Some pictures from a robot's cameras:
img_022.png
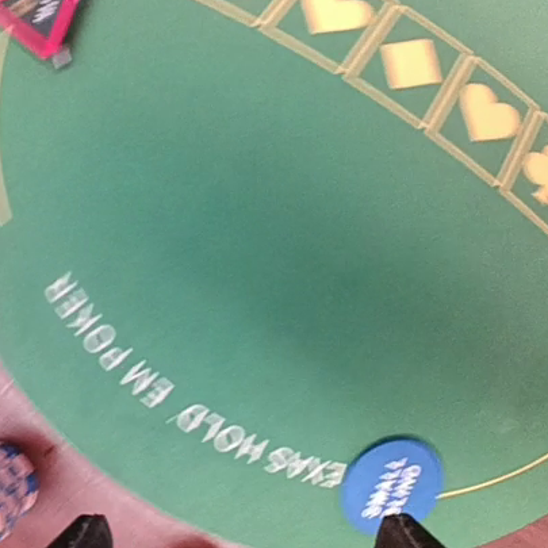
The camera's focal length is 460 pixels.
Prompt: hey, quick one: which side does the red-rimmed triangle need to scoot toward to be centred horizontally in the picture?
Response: right

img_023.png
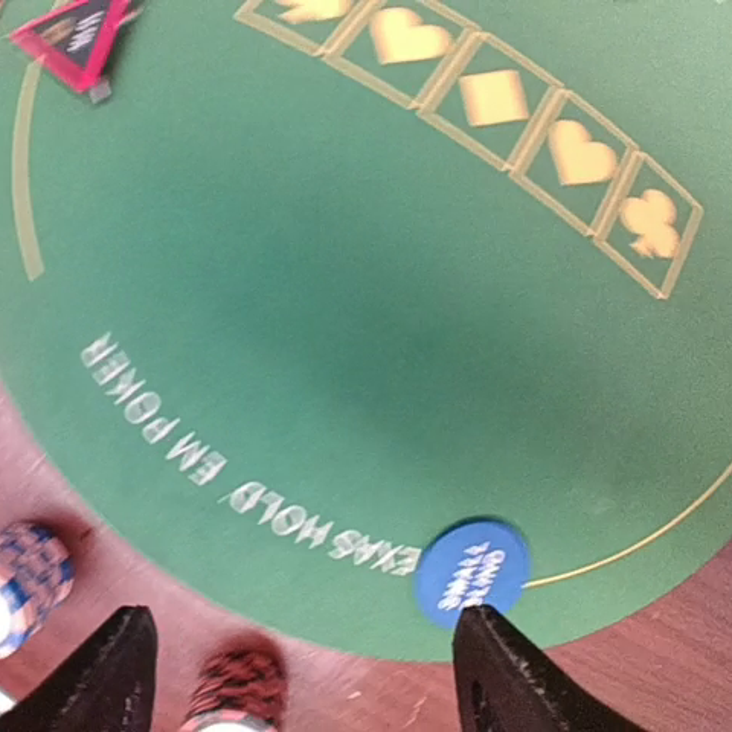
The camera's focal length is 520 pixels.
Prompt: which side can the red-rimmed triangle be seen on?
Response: left

